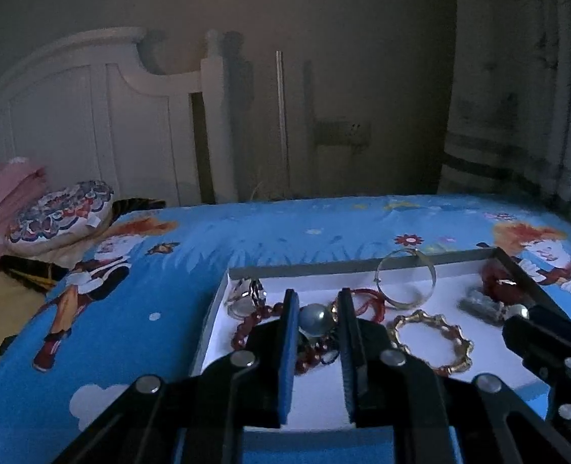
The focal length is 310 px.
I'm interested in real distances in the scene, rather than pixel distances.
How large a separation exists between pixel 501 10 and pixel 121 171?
4.121ft

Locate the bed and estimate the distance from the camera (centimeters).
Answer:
[269, 229], 44.5 centimeters

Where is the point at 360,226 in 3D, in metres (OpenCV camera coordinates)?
(0.107, -0.007, 0.438)

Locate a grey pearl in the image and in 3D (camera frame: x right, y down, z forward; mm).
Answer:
(317, 320), at (13, 36, 123)

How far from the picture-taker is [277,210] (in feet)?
1.659

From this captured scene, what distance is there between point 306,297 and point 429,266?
125mm

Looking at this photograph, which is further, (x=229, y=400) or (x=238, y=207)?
(x=238, y=207)

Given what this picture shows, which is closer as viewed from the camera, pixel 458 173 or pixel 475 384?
pixel 475 384

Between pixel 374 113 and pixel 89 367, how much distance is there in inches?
37.68

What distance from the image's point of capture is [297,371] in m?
0.215

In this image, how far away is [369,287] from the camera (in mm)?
298

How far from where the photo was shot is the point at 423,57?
0.807 m

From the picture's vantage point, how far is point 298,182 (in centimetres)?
100.8

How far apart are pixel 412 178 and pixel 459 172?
30.0cm

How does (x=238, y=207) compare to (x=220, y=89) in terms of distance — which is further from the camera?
(x=220, y=89)

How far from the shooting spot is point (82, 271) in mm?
360

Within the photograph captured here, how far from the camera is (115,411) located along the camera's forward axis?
0.193 feet

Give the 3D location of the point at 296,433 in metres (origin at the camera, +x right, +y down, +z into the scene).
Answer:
(0.003, 0.111, 0.145)

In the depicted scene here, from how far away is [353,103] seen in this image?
2.946 feet
